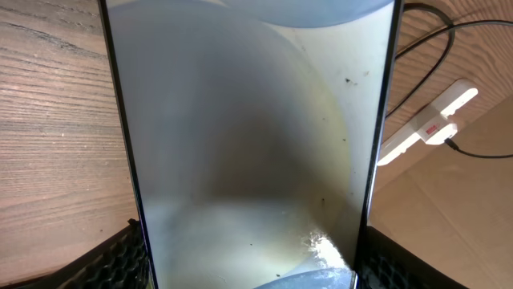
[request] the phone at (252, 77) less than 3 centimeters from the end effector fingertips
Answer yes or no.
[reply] No.
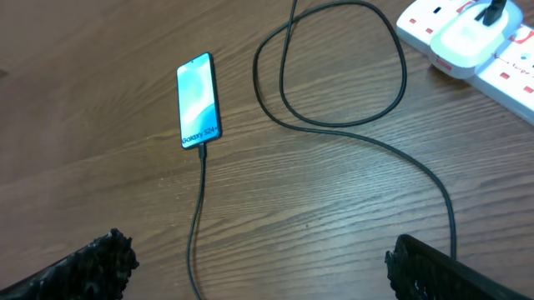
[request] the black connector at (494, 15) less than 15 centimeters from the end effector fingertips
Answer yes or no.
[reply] No.
